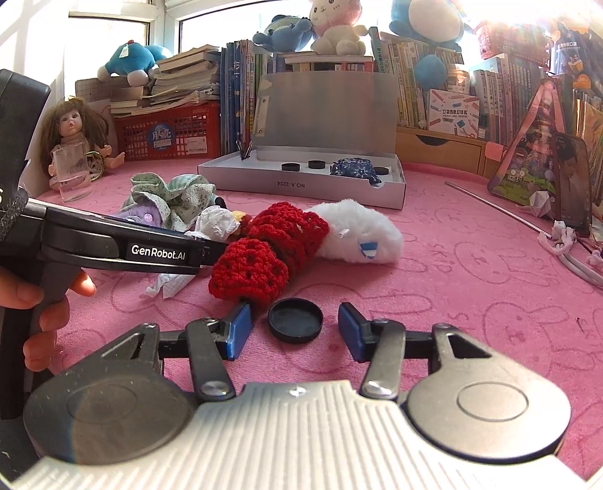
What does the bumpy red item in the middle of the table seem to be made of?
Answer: It seems to be made of knitted or crocheted yarn.
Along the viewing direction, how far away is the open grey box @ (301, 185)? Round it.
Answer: 36 cm
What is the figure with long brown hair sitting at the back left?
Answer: A doll
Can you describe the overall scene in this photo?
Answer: A gripper reaches over a table with a pink cover, where soft items and a round black object lie in front of an open box. A second, hand-held gripper comes in from the left. Books, plush toys and a doll line the back of the table near bright windows.
